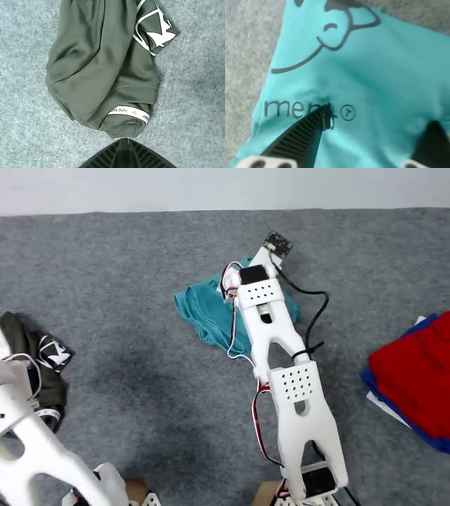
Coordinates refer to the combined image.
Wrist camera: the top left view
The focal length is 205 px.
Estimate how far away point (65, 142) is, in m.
0.27
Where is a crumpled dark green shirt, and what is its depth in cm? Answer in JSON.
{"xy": [100, 67], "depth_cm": 21.3}
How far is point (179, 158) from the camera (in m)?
0.25
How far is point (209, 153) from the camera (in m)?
0.24
